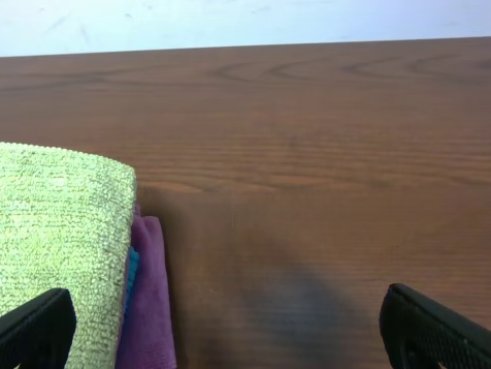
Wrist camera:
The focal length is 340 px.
Measured from the camera, the purple cloth at (x=146, y=348) is 8 in away.
Lining the jaws up with the purple cloth at (x=146, y=348) requires a translation of 2 in to the left and 4 in down.
